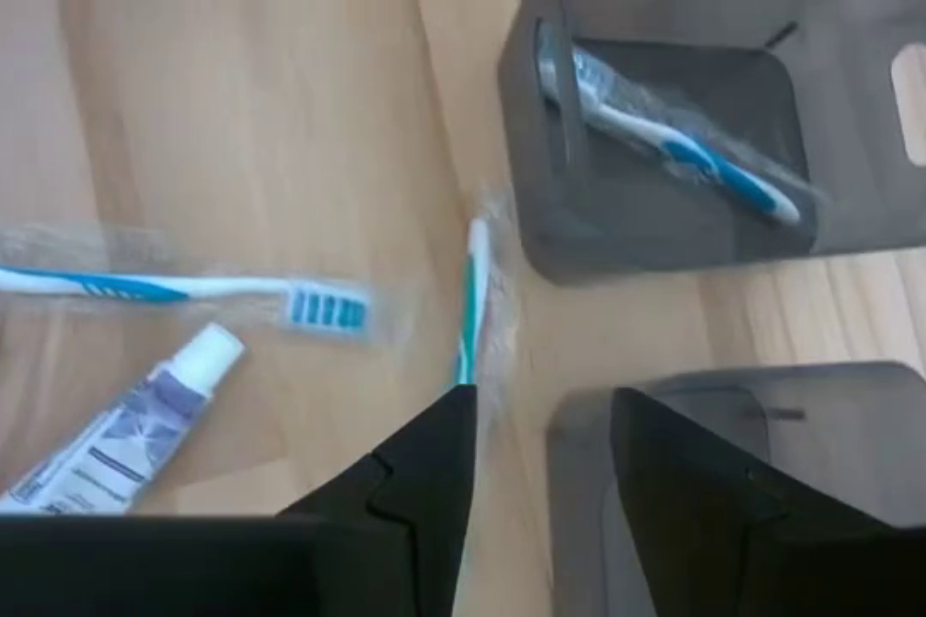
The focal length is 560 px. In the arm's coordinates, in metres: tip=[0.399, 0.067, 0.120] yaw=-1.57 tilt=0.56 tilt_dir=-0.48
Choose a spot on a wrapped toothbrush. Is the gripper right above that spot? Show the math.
Wrapped toothbrush: at (470, 317)
Spot straight below the gripper: (440, 397)
Gap right in the picture ≈ 0.012 m
Gap up in the picture ≈ 0.033 m
Picture right, in the arm's axes = (cos(yaw), sin(yaw)) = (cos(-1.57), sin(-1.57)) = (0.001, -1.000)
Picture up, in the arm's axes = (-sin(yaw), cos(yaw)) = (1.000, 0.001)
Move = gap right · picture right + gap up · picture up = 0.012 · (0.001, -1.000) + 0.033 · (1.000, 0.001) = (0.033, -0.012) m
New position = tip + move = (0.399, 0.067) + (0.033, -0.012) = (0.432, 0.055) m
Length of the move = √(0.033² + (-0.012)²) = 0.035 m
Lined up (within 0.02 m)? 0.035 ≥ 0.02, so no
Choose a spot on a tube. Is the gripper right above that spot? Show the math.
Tube: at (122, 427)
Spot straight below the gripper: (440, 397)
Gap right in the picture ≈ -0.110 m
Gap up in the picture ≈ -0.010 m
Picture right, in the arm's axes = (cos(yaw), sin(yaw)) = (cos(-1.57), sin(-1.57)) = (0.001, -1.000)
Picture up, in the arm's axes = (-sin(yaw), cos(yaw)) = (1.000, 0.001)
Move = gap right · picture right + gap up · picture up = -0.110 · (0.001, -1.000) + (-0.010) · (1.000, 0.001) = (-0.010, 0.110) m
New position = tip + move = (0.399, 0.067) + (-0.010, 0.110) = (0.389, 0.177) m
Length of the move = √((-0.010)² + 0.110²) = 0.110 m
Lined up (within 0.02 m)? 0.110 ≥ 0.02, so no
